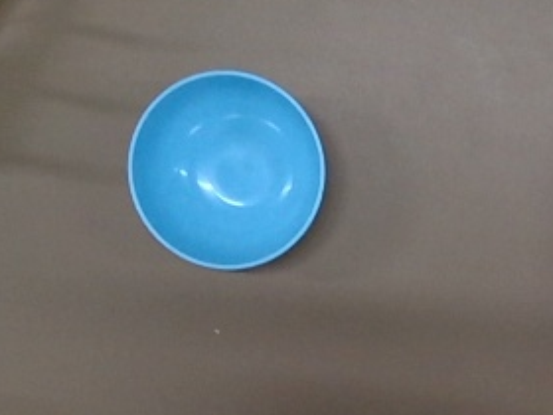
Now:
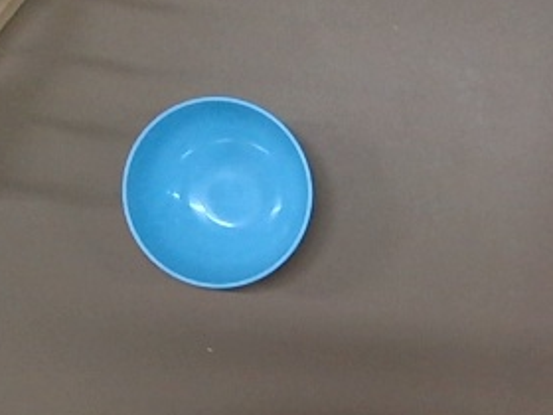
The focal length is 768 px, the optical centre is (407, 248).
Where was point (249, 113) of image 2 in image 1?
[260, 88]
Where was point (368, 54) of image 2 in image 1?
[384, 28]
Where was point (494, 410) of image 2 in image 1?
[508, 397]
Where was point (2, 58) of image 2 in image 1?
[4, 26]
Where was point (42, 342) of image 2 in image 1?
[45, 321]
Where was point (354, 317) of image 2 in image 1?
[365, 300]
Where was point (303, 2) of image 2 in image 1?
out of view
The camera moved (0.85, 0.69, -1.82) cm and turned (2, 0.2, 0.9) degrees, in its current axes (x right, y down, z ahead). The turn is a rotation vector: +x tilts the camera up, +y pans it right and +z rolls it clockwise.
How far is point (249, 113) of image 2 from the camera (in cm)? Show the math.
In image 1: (260, 88)
Lens distortion: small
With the camera's turn undone = (260, 88) rotated by (-2, -0.2, -0.9) degrees = (256, 118)
Shift in x = 256 − 249 = 7 px, too small to triangulate
Depth ≈ 54.2 cm
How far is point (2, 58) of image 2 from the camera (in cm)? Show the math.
In image 1: (4, 26)
Lens distortion: small
With the camera's turn undone = (4, 26) rotated by (-2, -0.2, -0.9) degrees = (1, 61)
Shift in y = 61 − 58 = 3 px, too small to triangulate
Depth ≈ 58.5 cm
